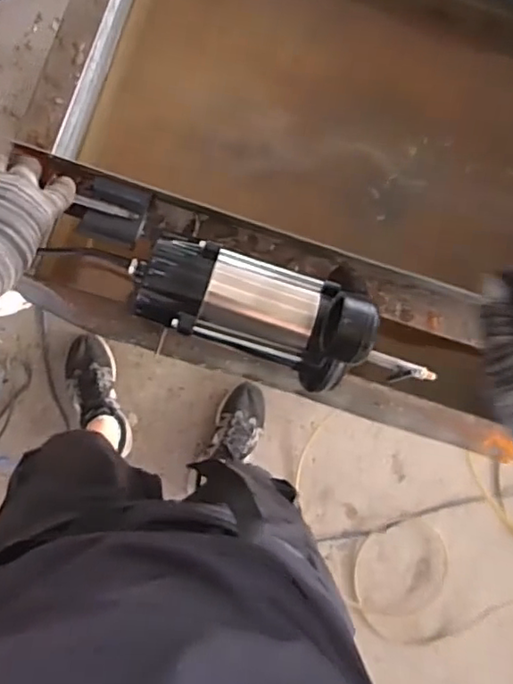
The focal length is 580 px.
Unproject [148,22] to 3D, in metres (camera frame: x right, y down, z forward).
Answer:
(-0.151, -0.449, 0.741)

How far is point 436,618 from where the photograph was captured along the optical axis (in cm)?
143.8

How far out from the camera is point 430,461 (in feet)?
4.970

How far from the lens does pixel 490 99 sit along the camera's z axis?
2.573ft

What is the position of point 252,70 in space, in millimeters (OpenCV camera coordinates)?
(-5, -397, 781)

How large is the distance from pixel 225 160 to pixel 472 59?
0.376 meters

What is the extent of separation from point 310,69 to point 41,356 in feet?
3.097

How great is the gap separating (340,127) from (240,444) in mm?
773

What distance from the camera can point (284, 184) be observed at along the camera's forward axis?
81.9 centimetres

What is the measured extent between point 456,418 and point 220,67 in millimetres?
562

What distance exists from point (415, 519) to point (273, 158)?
984mm

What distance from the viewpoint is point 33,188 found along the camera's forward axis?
0.488m

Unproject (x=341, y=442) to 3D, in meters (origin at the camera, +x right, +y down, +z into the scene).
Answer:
(0.199, 0.223, 1.418)

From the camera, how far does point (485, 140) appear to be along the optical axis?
0.812 meters

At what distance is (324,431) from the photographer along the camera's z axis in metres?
1.412

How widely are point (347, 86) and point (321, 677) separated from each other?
691 mm

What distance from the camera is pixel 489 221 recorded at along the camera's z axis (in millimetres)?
857

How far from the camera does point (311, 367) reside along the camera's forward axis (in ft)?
1.721

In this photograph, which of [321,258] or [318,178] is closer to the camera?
[321,258]
